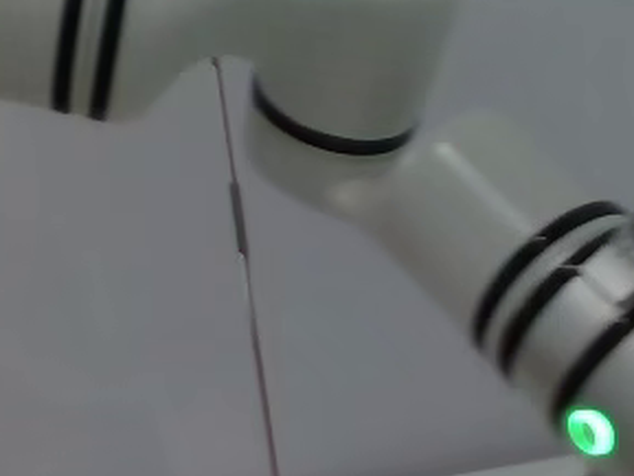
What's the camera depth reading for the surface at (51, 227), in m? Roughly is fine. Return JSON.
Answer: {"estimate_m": 0.75}
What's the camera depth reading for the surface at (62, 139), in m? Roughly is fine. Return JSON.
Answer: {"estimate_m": 0.74}
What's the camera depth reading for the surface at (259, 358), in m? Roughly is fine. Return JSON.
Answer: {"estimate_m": 0.78}
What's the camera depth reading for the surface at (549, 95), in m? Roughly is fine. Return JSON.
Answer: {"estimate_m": 0.79}
